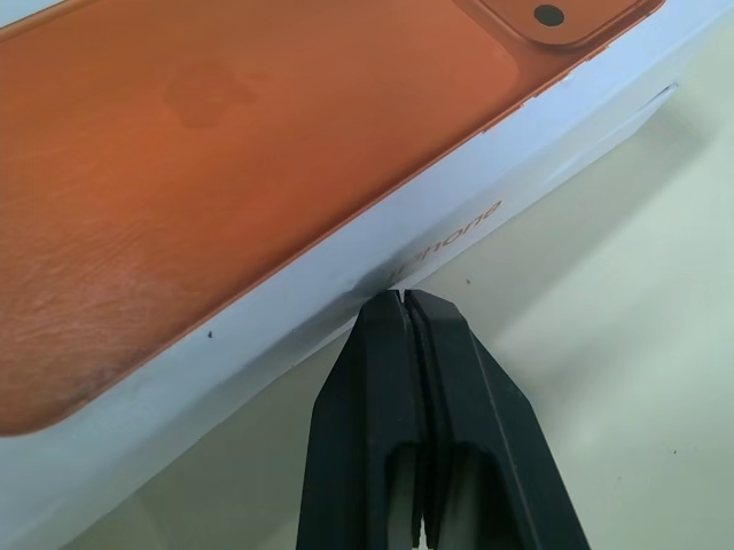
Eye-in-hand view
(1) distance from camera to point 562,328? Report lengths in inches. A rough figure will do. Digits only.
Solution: 5
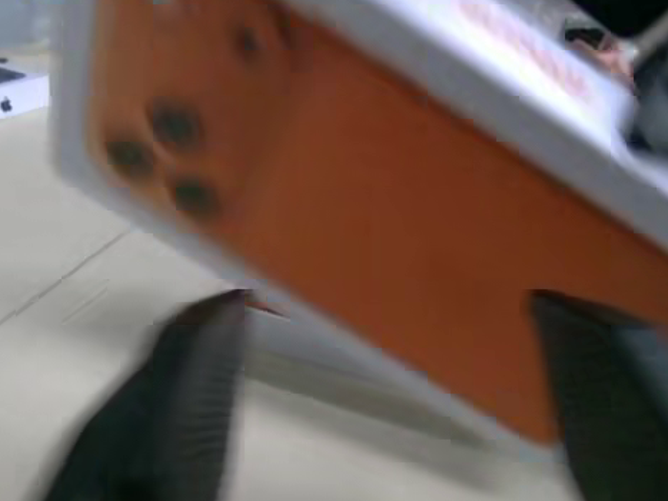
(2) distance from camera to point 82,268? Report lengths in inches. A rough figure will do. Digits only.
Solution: 12
